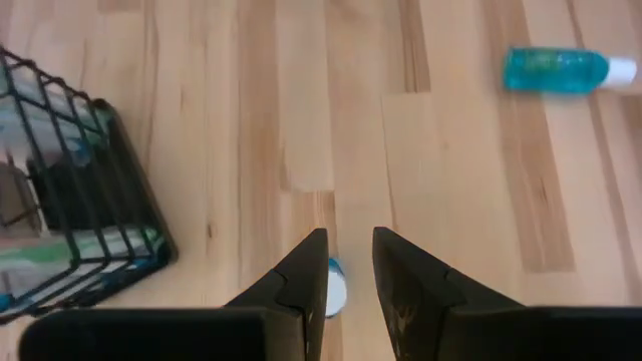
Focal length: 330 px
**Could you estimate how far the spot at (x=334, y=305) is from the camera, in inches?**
About 6.5 in

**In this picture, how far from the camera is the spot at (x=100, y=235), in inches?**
About 7.3 in

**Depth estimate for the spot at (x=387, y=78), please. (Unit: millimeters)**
About 279 mm

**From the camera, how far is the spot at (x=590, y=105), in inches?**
About 10.4 in

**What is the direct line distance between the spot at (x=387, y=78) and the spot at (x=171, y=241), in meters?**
About 0.224 m

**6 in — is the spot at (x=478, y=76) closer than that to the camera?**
No

